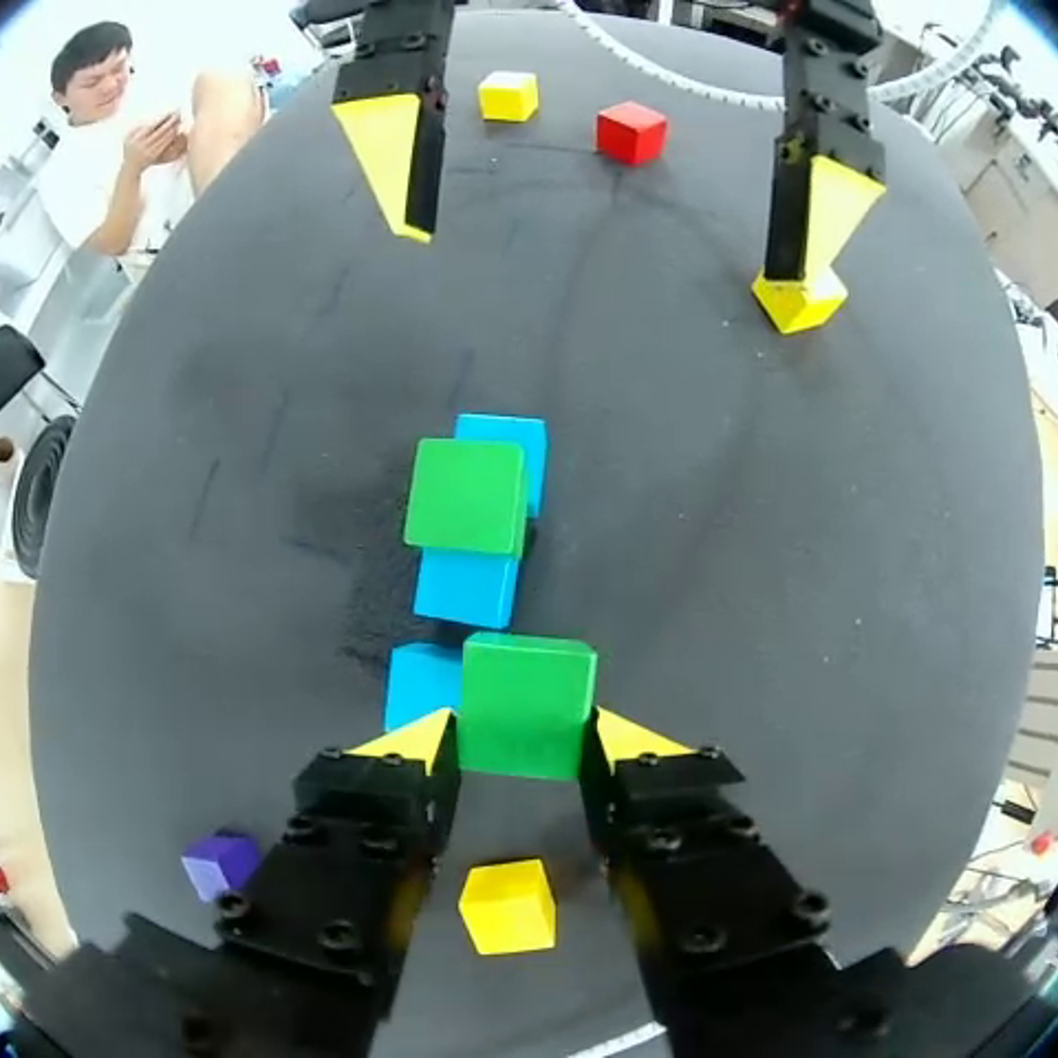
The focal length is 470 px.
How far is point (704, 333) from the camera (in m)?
0.189
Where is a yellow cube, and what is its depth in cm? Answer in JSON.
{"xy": [505, 902], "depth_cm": 13.5}
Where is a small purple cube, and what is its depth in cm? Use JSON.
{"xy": [221, 860], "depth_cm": 14.3}
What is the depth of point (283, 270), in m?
0.214
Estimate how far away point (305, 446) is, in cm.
19.6
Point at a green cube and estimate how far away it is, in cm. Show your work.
Position in the image: (530, 684)
Edge pixels: (460, 700), (590, 713)
Size in the image = sqrt((590 - 460)^2 + (713 - 700)^2) = 131 px
Physical size: about 3.0 cm
Distance from the camera = focal length * physical size / size in the image = 470 * 3.0 / 131 = 10.8 cm
